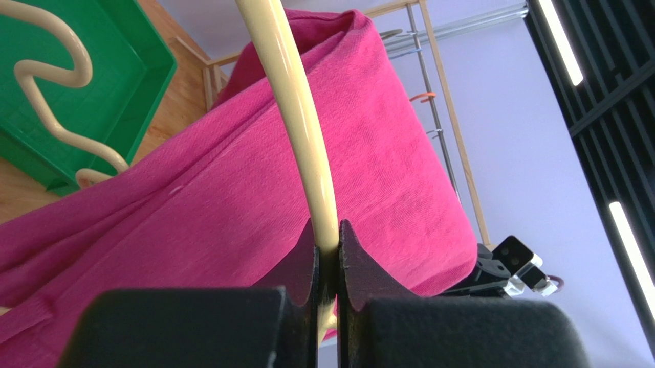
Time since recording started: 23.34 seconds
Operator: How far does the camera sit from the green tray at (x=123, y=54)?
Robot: Around 23.7 inches.
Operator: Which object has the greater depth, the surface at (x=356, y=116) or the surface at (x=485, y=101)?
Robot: Looks like the surface at (x=485, y=101).
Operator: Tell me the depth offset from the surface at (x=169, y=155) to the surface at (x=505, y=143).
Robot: That's about 31.0 inches.
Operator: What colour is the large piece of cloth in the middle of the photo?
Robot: The cloth is bright pink.
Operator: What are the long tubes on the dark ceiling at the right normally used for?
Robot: They are normally used to light up a room.
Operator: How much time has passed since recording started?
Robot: 23.34 seconds
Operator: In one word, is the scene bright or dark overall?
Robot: Bright
